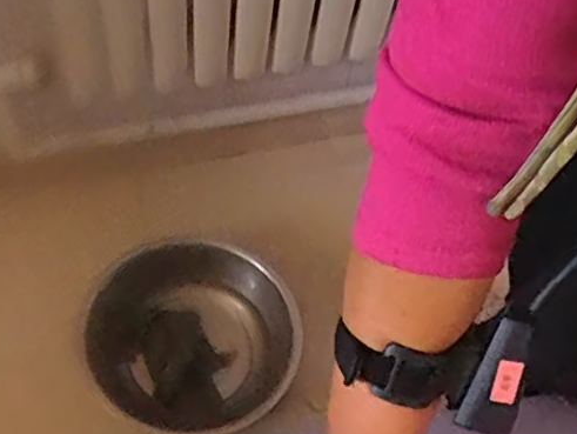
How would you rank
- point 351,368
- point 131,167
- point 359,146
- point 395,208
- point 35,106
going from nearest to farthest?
point 395,208 < point 351,368 < point 35,106 < point 131,167 < point 359,146

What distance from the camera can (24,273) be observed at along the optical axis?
4.003 feet

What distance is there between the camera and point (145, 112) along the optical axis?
3.632 ft

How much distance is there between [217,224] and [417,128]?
3.342ft

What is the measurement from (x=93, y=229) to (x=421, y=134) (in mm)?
1003

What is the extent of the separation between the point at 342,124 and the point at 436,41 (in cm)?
111.3

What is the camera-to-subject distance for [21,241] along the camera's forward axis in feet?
3.82

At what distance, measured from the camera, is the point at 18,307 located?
1296mm

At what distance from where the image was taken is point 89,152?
3.488ft

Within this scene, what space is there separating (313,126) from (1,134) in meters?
0.64

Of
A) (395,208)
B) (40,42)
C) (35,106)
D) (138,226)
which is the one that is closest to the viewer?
(395,208)

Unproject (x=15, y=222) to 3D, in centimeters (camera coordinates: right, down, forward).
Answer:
(-48.6, 0.8, 112.5)

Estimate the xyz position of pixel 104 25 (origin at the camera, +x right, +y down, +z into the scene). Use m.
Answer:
(-0.257, -0.265, 0.918)

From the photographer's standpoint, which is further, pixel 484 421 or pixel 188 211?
pixel 188 211

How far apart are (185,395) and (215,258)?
0.22 m

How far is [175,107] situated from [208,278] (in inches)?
10.44

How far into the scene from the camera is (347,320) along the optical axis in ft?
1.20

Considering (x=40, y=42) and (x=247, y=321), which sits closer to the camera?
(x=40, y=42)

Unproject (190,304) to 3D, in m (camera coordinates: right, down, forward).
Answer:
(-0.152, 0.135, 1.006)

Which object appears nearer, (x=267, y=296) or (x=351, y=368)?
(x=351, y=368)

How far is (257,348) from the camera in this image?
1004 millimetres

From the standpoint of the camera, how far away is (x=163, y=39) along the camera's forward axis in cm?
90.8

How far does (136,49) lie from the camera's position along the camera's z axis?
1012mm
